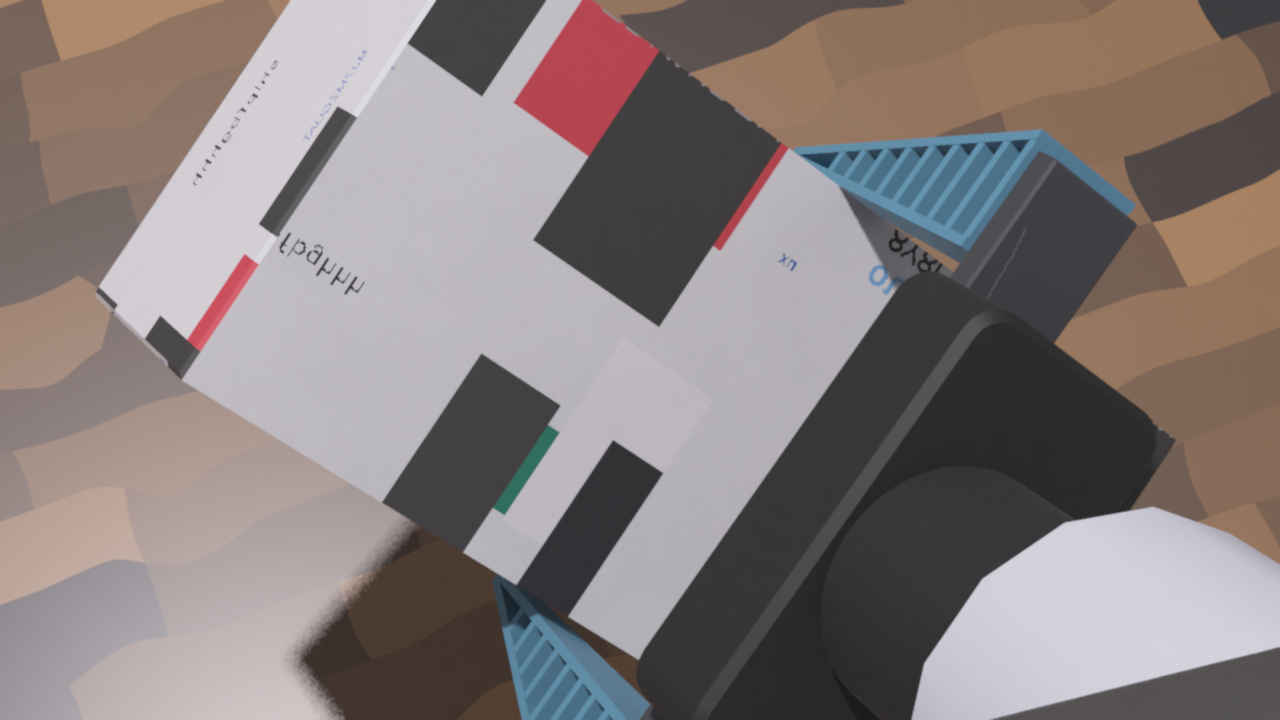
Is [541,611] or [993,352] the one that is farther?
[541,611]

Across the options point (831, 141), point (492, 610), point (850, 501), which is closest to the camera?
point (850, 501)

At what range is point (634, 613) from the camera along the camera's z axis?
507 mm

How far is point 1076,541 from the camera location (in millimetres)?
373

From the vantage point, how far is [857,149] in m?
0.504

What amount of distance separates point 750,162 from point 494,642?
0.608ft

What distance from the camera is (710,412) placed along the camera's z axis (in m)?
0.503

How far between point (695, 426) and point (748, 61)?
0.691 feet

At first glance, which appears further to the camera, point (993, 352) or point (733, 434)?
point (733, 434)

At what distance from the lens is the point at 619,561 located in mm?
503

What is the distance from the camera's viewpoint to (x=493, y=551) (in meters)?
0.493

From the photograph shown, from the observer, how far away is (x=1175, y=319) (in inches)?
26.38

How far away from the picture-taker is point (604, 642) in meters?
0.643

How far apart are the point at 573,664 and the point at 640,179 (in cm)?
8.2

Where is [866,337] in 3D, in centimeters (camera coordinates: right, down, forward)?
(3.5, -0.3, 44.1)

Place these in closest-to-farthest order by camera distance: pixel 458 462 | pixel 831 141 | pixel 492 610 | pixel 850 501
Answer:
pixel 850 501
pixel 458 462
pixel 492 610
pixel 831 141

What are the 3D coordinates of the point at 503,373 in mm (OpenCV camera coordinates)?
(-23, 2, 485)

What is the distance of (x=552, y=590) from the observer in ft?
1.638

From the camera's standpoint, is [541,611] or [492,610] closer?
[541,611]

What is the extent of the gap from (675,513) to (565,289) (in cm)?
4.7

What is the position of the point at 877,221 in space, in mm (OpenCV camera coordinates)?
(42, -24, 507)

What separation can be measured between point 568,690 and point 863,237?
96 millimetres

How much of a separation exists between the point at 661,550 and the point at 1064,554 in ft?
0.473
